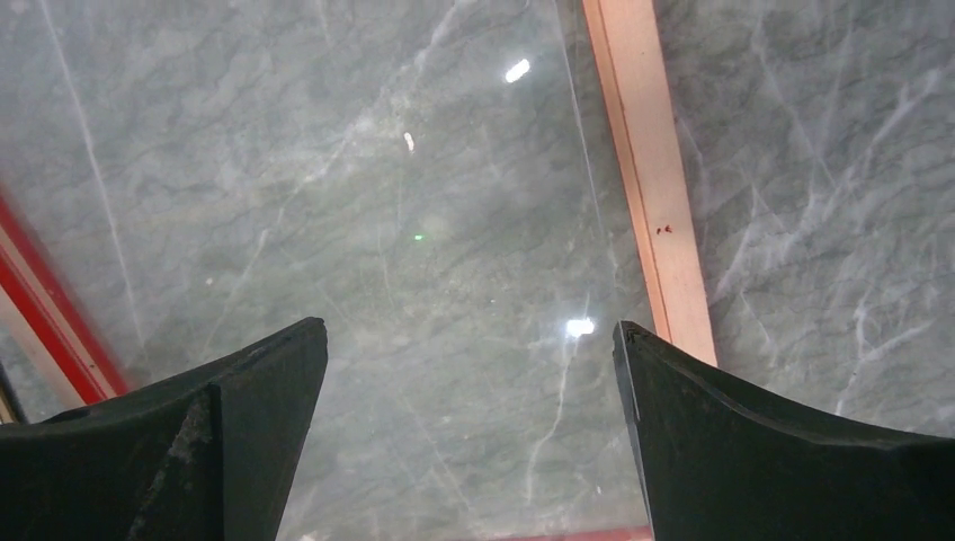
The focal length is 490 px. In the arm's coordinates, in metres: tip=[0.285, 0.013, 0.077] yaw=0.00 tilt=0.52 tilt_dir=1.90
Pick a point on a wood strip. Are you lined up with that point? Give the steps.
Wood strip: at (654, 169)
Going straight down, the gripper lands at: (502, 251)
Gap right in the image ≈ 0.058 m
Gap up in the image ≈ 0.040 m
Image right, in the arm's axes = (cos(yaw), sin(yaw)) = (cos(0.00), sin(0.00)) = (1.000, 0.000)
Image up, in the arm's axes = (-sin(yaw), cos(yaw)) = (0.000, 1.000)
Move = gap right × image right + gap up × image up = 0.058 × (1.000, 0.000) + 0.040 × (0.000, 1.000) = (0.058, 0.040) m
Goal = tip + move = (0.285, 0.013) + (0.058, 0.040) = (0.343, 0.053) m
Distance to move = √(0.058² + 0.040²) = 0.070 m
Lined up (within 0.02 m)? 0.070 ≥ 0.02, so no
